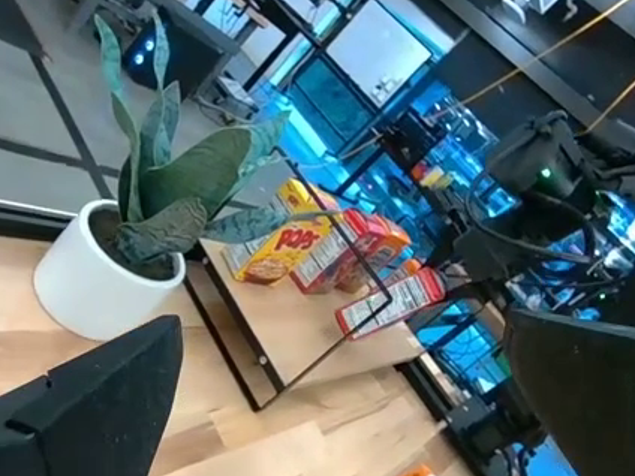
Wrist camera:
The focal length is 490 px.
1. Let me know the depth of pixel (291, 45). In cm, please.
345.6 cm
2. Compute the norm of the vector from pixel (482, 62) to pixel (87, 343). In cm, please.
360.2 cm
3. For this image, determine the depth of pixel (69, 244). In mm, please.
359 mm
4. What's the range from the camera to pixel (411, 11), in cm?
351.6 cm
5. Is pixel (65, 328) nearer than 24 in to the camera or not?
yes
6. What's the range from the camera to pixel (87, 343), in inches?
14.8 in
